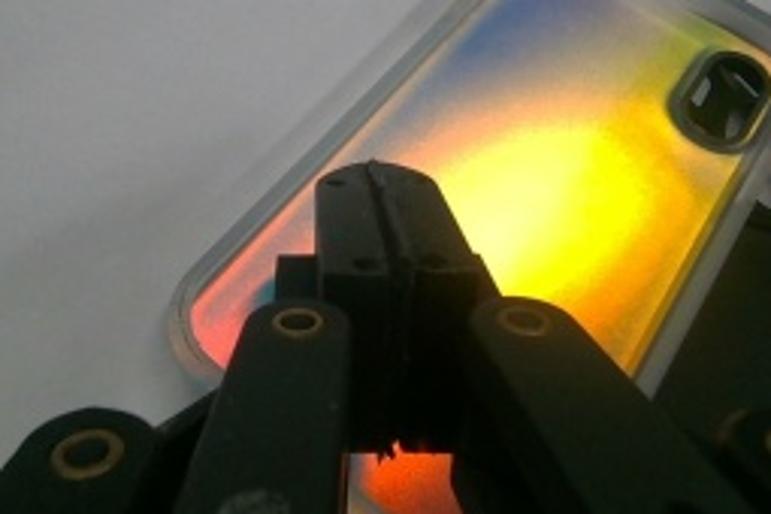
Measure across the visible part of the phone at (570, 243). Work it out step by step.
True size ≈ 8.7 cm
Edge pixels: (345, 117), (693, 312)
Apparent size = sqrt((693 - 345)^2 + (312 - 117)^2) = 399 px
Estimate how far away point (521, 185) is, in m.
0.15
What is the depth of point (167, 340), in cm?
11.5
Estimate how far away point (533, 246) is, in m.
0.14
